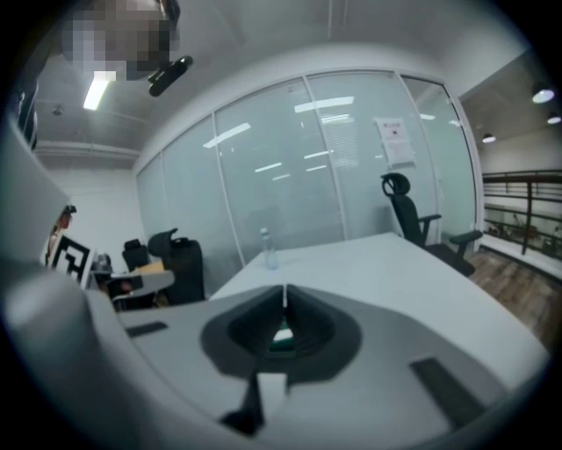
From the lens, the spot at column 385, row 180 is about 76.5 centimeters away.
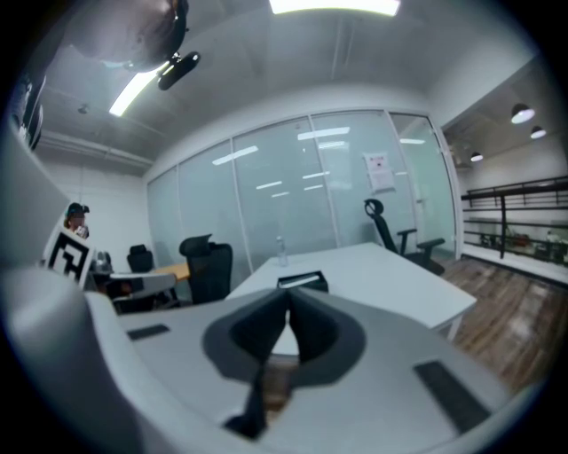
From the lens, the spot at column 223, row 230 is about 168.7 centimeters away.
